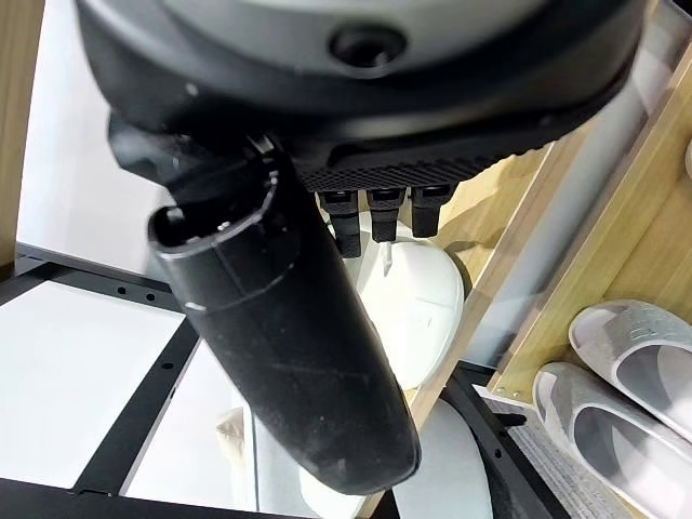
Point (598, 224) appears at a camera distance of 43 centimetres.
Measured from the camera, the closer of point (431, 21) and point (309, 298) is point (431, 21).
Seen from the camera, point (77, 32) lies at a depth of 33 centimetres.
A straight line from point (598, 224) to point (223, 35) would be 53 centimetres long.
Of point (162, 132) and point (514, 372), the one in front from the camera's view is point (162, 132).
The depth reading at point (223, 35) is 4 centimetres.
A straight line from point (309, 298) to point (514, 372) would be 54 centimetres long.
